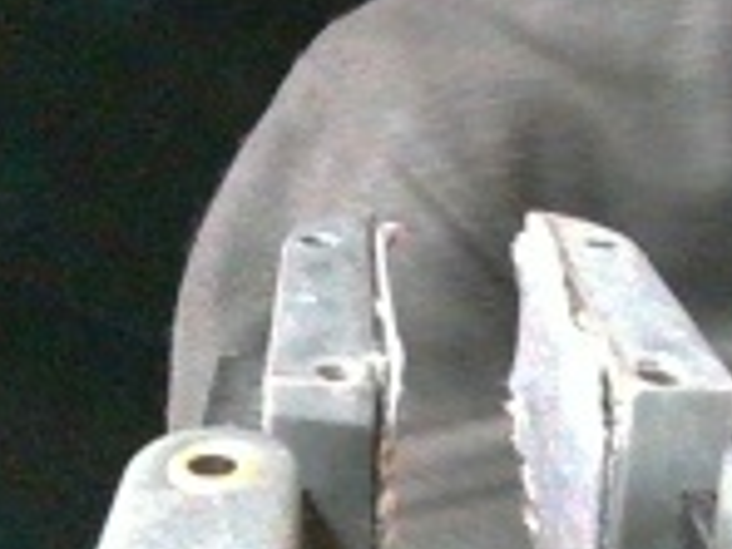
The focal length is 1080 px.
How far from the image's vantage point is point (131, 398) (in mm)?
1351

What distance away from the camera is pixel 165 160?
129.9 cm

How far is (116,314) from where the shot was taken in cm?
131.5

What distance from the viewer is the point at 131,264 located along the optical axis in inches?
51.49

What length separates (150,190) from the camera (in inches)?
51.14

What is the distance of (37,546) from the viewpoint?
52.90 inches

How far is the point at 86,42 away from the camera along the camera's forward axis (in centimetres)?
121.8

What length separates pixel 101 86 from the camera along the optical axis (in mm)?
1238

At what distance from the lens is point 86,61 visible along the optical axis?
1223mm
